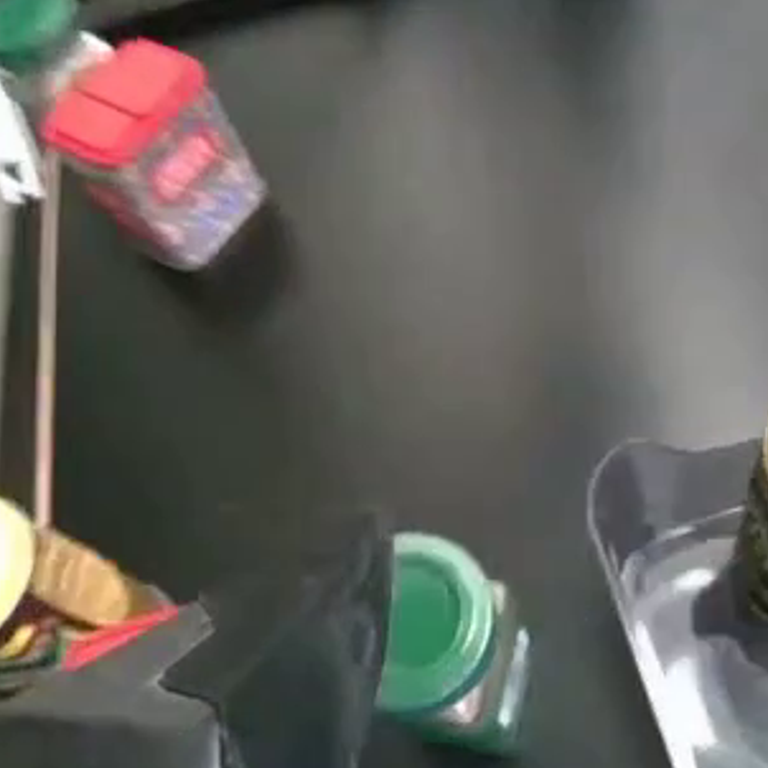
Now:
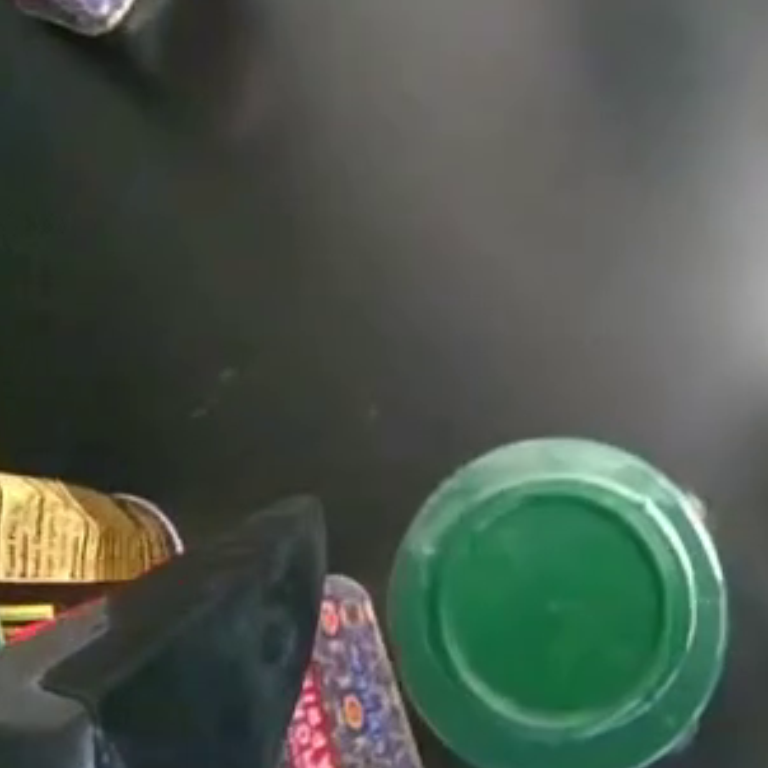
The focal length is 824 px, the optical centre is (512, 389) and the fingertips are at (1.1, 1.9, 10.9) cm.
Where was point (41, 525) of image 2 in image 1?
[96, 582]
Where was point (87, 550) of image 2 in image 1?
[115, 606]
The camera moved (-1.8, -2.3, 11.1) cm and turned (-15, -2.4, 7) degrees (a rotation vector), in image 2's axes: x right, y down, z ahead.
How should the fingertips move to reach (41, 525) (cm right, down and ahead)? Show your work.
Same point in image 1: (96, 582)
Lens distortion: small
Corrected for the turn = (96, 582) rotated by (15, 2.4, -7) degrees = (163, 406)
Disparity in x = 163 − 41 = 122 px
Pixels from centre = 163 − 512 = -349 px
Depth = (focal length × move right − pixels from centre × move ahead) ÷ disparity = (824 × (-1.8) − (-349) × 11.1) ÷ 122 = (-1483.2 − (-3873.9)) ÷ 122 = 2390.7 ÷ 122 = 19.6 cm
Right of the camera = (x − centre x) × depth ÷ focal length = (41 − 512) × 19.6 ÷ 824 = -11.2 cm
Down from the camera = (y − centre y) × depth ÷ focal length = (525 − 389) × 19.6 ÷ 824 = 3.2 cm
From the fingertips = (right, down, depth) − fingertips = (-11.2, 3.2, 19.6) − (1.1, 1.9, 10.9) = (-12.3, 1.3, 8.7) cm
Is that point where the fingertips would close? no
